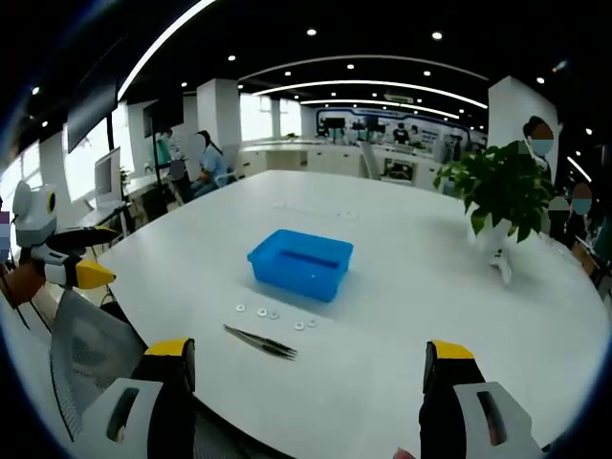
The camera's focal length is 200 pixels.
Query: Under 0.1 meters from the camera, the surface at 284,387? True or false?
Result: False.
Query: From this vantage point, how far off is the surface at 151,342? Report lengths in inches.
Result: It's roughly 9.1 inches from the lens.
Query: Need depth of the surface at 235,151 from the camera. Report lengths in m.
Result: Approximately 2.140 meters.
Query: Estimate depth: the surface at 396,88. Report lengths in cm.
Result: It's about 368.0 centimeters away.
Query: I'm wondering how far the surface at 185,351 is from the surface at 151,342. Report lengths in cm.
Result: Estimated: 27.2 centimeters.
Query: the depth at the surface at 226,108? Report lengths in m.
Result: It's 3.072 meters away.
